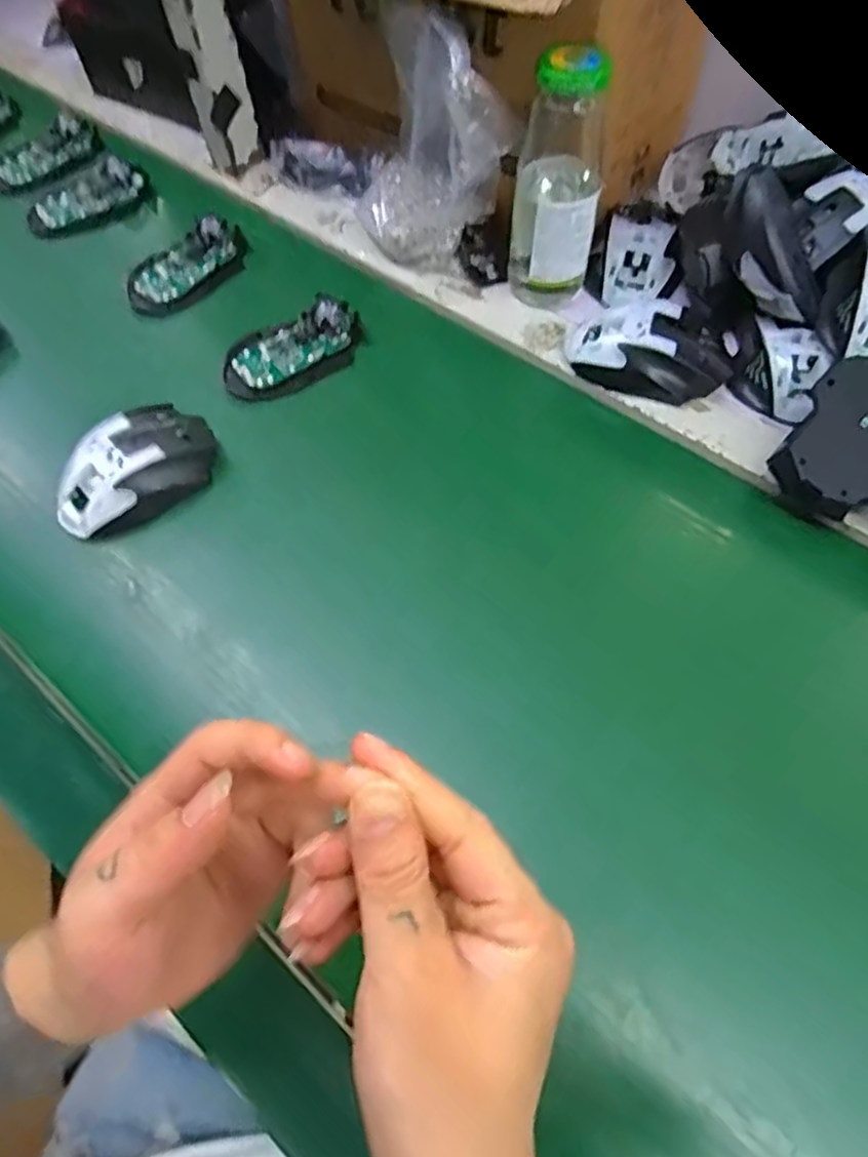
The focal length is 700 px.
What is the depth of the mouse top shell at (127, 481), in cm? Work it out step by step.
Edges: (57, 521), (209, 426)
Physical size ≈ 12.3 cm
Size in pixels = √((209 − 57)² + (521 − 426)²) = 179 px
Distance from the camera = focal length × physical size / size in pixels = 700 × 12.3 / 179 = 48.1 cm
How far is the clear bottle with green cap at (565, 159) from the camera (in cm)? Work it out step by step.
Edges: (574, 42), (545, 306)
Physical size ≈ 19.4 cm
Size in pixels = √((574 − 545)² + (306 − 42)²) = 266 px
Distance from the camera = focal length × physical size / size in pixels = 700 × 19.4 / 266 = 51.1 cm
